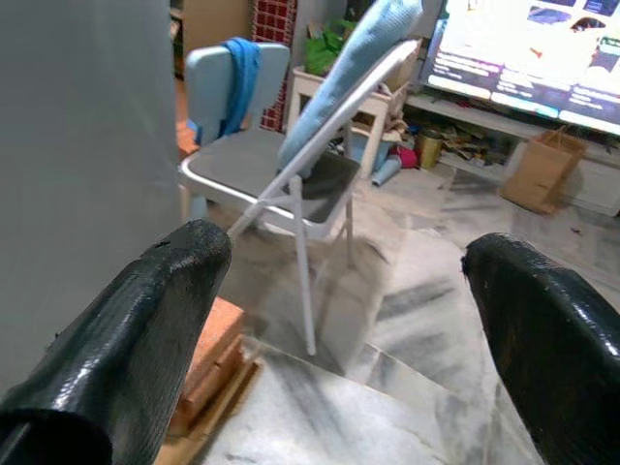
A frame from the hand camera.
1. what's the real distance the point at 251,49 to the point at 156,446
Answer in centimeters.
About 109.5 centimeters
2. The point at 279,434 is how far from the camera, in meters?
About 0.871 meters
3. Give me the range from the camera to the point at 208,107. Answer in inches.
About 39.8 inches
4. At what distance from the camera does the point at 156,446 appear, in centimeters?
About 7.1 centimeters
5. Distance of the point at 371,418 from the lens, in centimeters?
About 93.3 centimeters
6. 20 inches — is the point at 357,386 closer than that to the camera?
No
